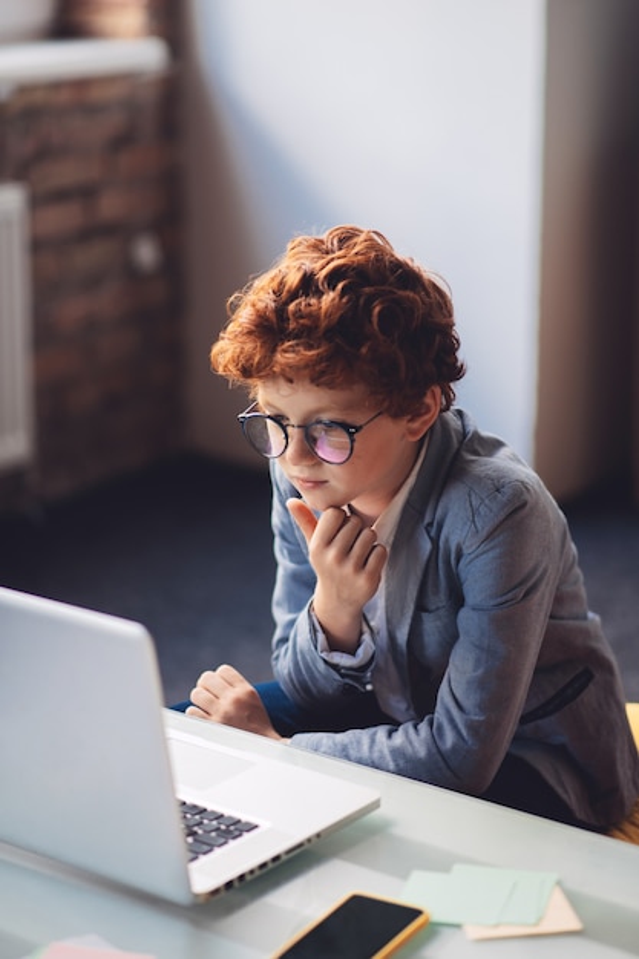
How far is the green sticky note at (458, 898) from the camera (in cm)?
193.5
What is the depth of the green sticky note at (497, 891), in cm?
195.1
